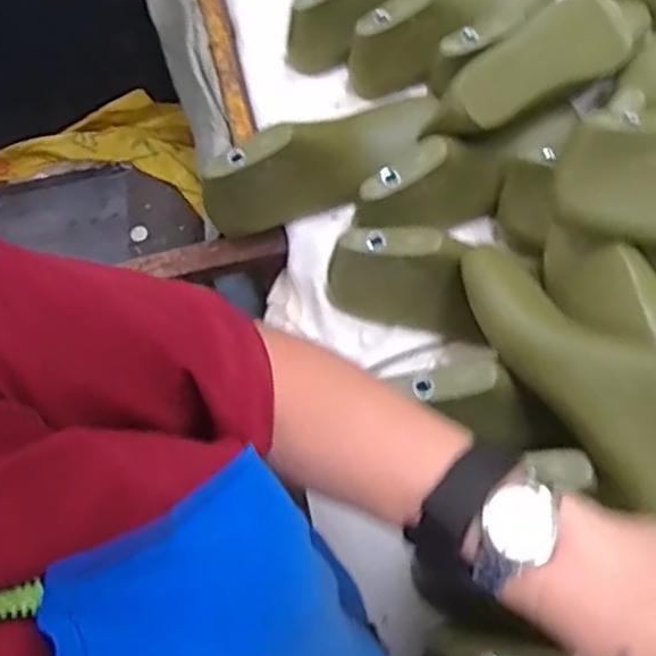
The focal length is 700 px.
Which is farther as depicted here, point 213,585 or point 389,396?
point 389,396

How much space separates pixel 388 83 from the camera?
0.725m

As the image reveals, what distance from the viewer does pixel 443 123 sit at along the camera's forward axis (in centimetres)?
59.7

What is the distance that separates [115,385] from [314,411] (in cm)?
12.4

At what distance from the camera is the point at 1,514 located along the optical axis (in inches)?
6.72

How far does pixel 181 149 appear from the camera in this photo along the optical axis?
52.55 inches

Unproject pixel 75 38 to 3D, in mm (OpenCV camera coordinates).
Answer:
(-418, -480, 1144)

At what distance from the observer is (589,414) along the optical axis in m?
0.470

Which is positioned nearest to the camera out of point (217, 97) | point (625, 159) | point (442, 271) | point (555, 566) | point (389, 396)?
point (555, 566)

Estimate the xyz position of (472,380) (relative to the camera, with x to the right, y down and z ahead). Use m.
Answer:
(0.105, 0.038, 0.507)

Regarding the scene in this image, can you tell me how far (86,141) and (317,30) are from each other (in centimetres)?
77.4

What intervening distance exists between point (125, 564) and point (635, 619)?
0.193m

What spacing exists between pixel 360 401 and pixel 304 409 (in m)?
0.028

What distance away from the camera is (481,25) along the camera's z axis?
663 mm

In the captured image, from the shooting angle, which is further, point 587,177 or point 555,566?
point 587,177

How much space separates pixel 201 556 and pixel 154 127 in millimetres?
1287

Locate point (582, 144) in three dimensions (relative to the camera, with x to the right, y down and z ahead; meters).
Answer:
(0.183, -0.131, 0.491)

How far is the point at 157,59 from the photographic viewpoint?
1.232m

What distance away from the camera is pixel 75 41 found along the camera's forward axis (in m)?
1.150

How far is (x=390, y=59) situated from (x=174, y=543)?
23.94 inches

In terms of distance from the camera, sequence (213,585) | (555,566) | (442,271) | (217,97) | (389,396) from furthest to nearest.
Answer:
(217,97)
(442,271)
(389,396)
(555,566)
(213,585)

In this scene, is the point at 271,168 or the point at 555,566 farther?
the point at 271,168

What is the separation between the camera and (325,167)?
0.626m
